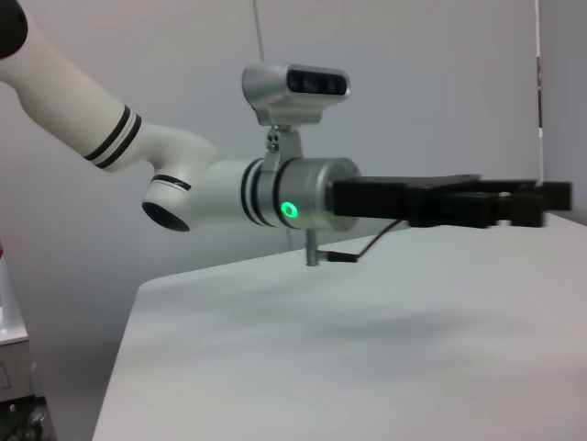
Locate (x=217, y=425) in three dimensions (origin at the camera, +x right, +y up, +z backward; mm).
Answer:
(-62, -155, -424)

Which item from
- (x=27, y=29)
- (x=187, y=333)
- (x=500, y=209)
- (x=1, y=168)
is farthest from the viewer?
(x=1, y=168)

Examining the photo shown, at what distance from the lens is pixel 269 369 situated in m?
0.496

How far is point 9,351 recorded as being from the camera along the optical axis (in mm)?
2114

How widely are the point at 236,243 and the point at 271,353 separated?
0.334 metres

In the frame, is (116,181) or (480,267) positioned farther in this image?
(116,181)

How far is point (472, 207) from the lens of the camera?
1.279 feet

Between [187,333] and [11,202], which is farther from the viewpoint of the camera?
[11,202]

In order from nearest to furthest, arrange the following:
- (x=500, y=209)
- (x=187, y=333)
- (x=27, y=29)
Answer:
(x=500, y=209) < (x=27, y=29) < (x=187, y=333)

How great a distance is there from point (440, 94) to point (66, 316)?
0.642 metres

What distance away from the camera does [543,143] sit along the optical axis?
877 millimetres

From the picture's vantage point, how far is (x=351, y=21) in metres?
0.795

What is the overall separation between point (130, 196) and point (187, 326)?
26.3cm

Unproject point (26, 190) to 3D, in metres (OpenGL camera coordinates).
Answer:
(-0.371, 0.042, -0.760)

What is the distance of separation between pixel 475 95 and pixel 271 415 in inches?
24.29

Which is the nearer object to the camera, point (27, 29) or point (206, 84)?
point (27, 29)

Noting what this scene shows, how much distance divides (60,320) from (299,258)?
1.171 ft

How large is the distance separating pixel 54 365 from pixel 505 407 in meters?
0.663

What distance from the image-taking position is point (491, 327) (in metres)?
0.519

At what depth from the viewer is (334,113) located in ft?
2.700

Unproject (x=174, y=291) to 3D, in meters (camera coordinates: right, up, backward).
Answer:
(-0.162, -0.090, -0.721)

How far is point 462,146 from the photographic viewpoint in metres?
0.868

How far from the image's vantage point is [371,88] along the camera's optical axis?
82.3cm
